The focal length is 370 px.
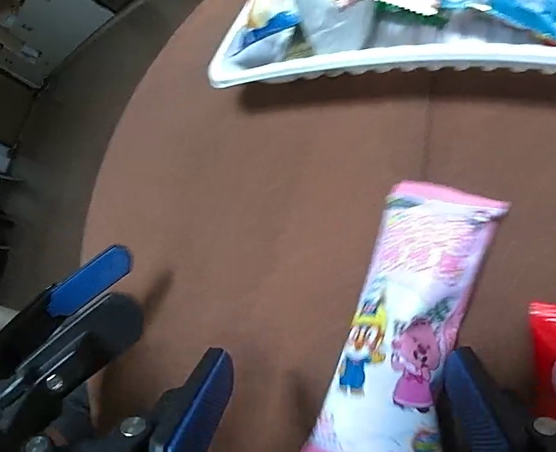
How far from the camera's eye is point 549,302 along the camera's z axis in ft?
0.349

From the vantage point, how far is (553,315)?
10.0 cm

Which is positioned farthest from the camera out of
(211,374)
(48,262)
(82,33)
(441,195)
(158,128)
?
(82,33)

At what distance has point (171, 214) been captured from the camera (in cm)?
24.6

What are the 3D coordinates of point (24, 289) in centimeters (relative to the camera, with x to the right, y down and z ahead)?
(-202.8, 43.4, 236.5)

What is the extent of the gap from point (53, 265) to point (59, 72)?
297.7 centimetres

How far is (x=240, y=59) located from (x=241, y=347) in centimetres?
17.4

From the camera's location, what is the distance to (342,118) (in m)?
0.187

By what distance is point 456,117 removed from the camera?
149 mm

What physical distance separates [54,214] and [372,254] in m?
2.546

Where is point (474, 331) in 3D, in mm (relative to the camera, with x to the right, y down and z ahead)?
(74, 40, 122)

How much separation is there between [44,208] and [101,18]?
190.4 cm

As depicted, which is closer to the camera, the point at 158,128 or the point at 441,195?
the point at 441,195

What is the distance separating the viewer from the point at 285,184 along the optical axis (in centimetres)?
19.4

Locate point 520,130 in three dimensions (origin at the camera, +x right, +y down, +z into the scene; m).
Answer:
(0.102, -0.044, 0.129)

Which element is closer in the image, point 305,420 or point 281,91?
point 305,420

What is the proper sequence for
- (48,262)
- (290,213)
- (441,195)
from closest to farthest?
1. (441,195)
2. (290,213)
3. (48,262)

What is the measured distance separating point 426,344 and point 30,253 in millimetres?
3009

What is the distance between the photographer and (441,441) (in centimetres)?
10.6

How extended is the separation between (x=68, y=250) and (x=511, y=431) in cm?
216.3

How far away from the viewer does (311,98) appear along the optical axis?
0.206 meters

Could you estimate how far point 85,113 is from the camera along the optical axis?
7.569 feet

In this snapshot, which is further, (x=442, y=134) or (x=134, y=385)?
(x=134, y=385)
